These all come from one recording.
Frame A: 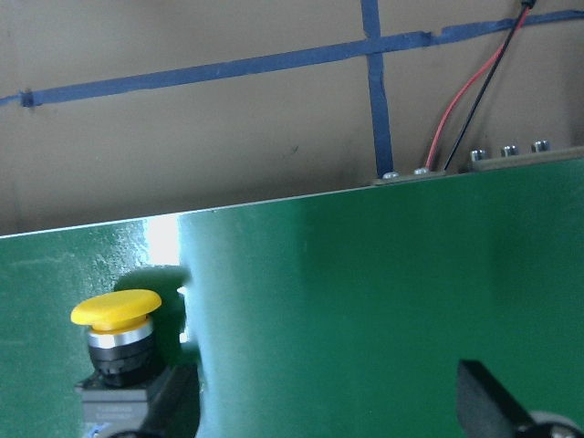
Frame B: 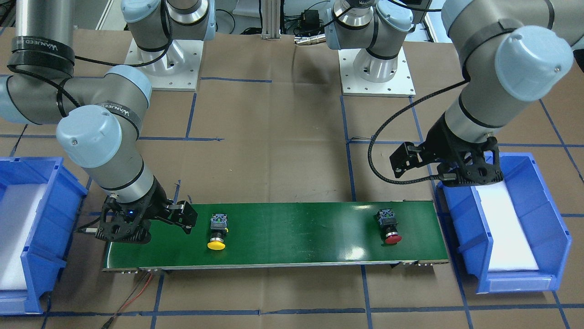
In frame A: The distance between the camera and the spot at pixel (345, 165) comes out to 27cm.
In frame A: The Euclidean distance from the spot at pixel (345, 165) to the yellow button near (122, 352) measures 17cm.
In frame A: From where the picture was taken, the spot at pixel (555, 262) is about 19cm away.
